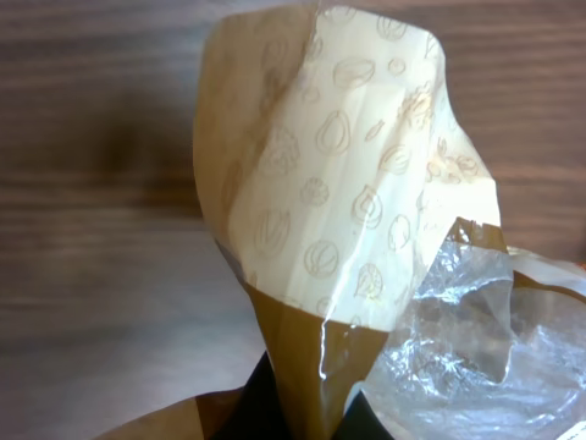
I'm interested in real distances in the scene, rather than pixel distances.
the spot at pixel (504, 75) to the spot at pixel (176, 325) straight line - 22 centimetres
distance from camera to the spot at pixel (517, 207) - 25 centimetres
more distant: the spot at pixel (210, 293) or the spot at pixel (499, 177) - the spot at pixel (499, 177)
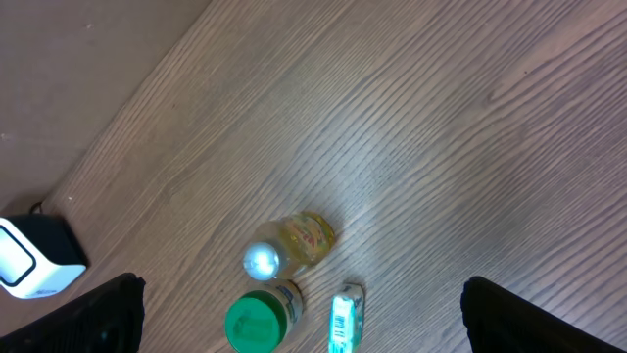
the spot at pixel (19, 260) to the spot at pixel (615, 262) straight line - 75 centimetres
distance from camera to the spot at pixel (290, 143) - 42 centimetres
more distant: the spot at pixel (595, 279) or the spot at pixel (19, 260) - the spot at pixel (19, 260)
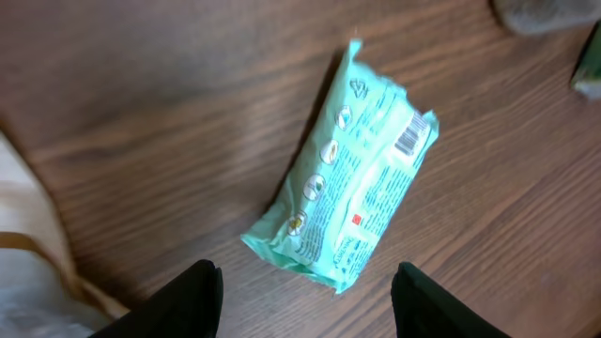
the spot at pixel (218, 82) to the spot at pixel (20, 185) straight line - 10 centimetres
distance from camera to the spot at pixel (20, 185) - 14 centimetres
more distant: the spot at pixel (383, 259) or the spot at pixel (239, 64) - the spot at pixel (383, 259)
